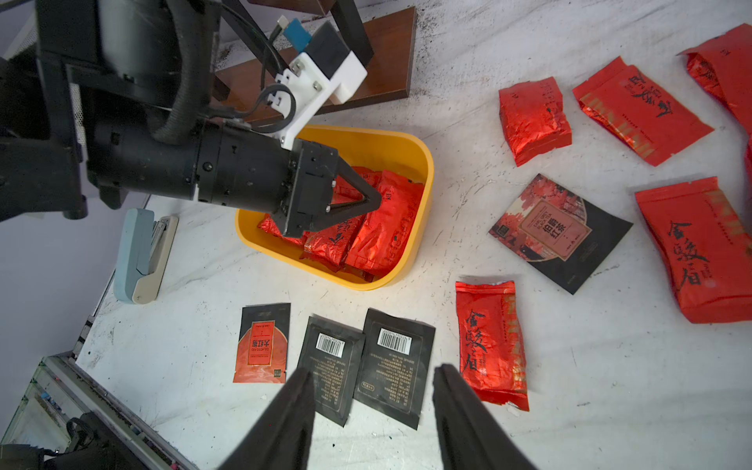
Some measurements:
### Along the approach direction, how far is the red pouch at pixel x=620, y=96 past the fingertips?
Around 23 centimeters

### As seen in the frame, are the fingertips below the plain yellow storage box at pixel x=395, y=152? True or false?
True

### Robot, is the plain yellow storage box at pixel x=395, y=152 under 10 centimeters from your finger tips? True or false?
False

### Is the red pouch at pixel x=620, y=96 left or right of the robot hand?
Right

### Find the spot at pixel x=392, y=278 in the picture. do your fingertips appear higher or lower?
Lower

